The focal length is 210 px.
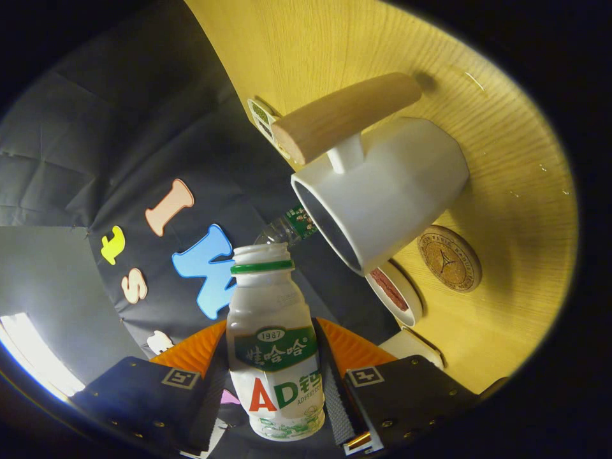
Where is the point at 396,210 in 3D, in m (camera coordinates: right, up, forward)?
(0.039, 0.010, 0.085)

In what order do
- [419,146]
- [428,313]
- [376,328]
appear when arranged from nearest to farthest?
[419,146] < [428,313] < [376,328]

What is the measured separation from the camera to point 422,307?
295mm

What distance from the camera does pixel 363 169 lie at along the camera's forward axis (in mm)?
84

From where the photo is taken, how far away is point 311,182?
86 mm

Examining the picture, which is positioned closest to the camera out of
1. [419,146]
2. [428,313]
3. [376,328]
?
[419,146]

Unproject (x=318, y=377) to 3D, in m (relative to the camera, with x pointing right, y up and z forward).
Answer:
(0.012, -0.101, 0.095)

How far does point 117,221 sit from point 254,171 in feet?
2.625

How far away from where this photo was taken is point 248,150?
750mm

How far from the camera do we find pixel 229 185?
0.742 m

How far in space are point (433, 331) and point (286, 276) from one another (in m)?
0.366

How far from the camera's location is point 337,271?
67.7cm

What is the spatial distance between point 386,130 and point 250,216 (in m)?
0.675

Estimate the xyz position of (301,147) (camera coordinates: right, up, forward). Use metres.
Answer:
(-0.001, 0.030, 0.063)

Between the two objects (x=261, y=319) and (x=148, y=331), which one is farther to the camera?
(x=148, y=331)

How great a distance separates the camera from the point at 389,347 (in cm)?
43.1

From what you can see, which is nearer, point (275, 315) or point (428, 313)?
point (275, 315)

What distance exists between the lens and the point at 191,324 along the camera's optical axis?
68.8 centimetres

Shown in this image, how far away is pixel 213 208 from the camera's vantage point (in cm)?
73.7

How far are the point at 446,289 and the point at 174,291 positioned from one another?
90.3 centimetres

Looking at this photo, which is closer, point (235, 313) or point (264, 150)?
point (235, 313)

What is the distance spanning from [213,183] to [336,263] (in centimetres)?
57.7

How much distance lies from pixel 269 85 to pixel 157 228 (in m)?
0.812
